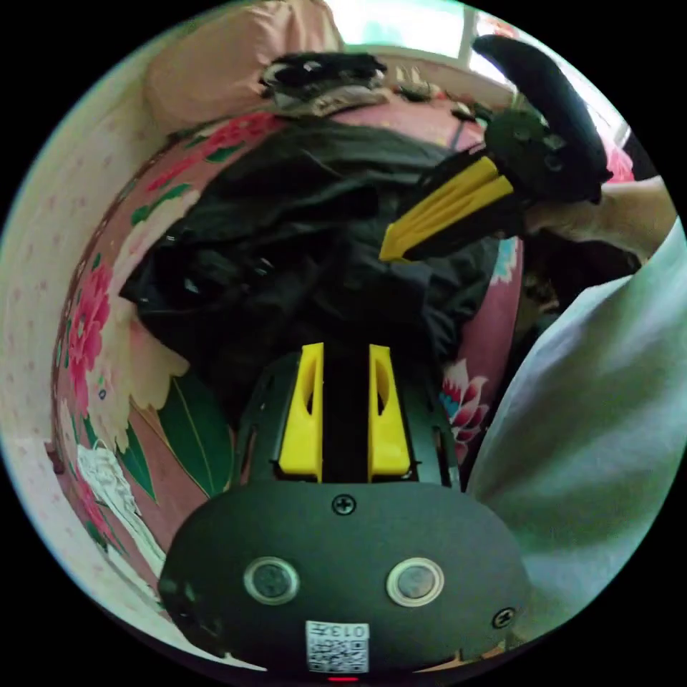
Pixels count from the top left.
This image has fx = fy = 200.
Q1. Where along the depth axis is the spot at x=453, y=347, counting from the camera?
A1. 8.9 inches

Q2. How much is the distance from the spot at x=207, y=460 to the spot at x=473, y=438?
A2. 14.9 inches

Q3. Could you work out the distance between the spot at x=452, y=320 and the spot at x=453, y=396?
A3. 3.7 inches

